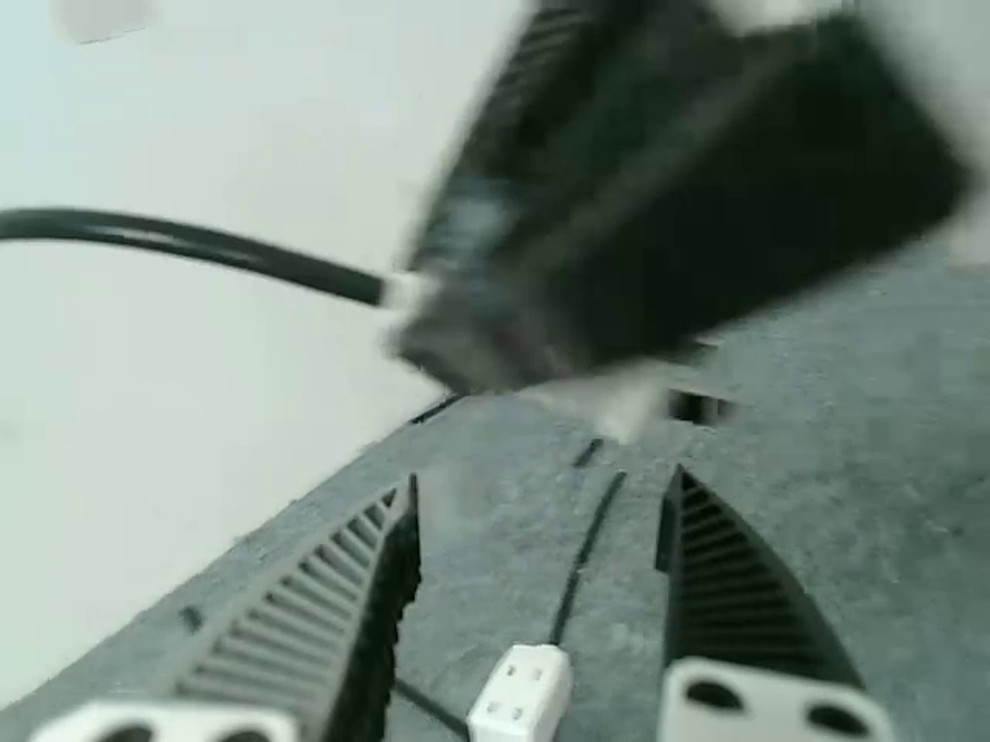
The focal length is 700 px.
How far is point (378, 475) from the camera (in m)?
0.51
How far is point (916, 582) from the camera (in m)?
0.31
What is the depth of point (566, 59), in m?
0.12
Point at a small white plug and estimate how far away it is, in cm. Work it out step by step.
Position in the image: (518, 690)
Edges: (480, 693), (570, 693)
Size in pixels = 570 − 480 = 90 px
True size ≈ 4.0 cm
Depth = focal length × true size / size in pixels = 700 × 4.0 / 90 = 31.1 cm
